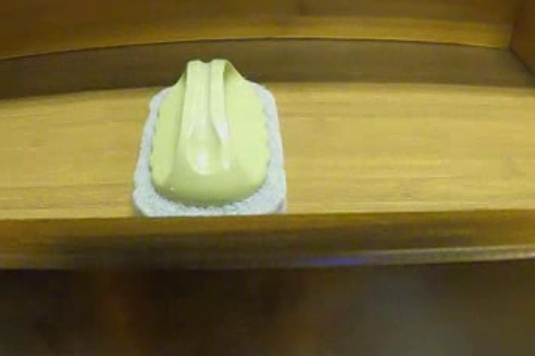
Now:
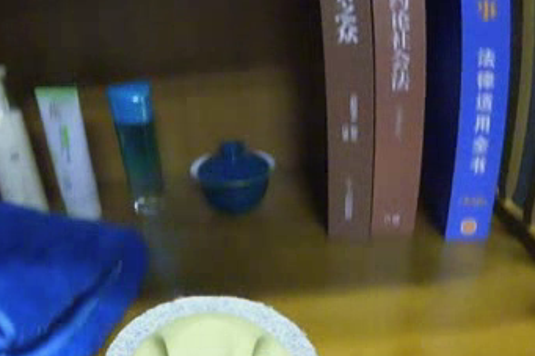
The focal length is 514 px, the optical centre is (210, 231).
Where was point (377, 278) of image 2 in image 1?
out of view
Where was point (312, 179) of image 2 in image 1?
out of view
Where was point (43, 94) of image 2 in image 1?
out of view
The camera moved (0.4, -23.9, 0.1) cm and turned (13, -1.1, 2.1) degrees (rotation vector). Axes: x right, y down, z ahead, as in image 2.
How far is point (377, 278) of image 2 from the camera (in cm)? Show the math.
Match in image 1: out of view, so can't triangulate
Estimated depth ≈ 36.6 cm
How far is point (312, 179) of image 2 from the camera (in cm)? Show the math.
Match in image 1: out of view, so can't triangulate
Estimated depth ≈ 51.7 cm
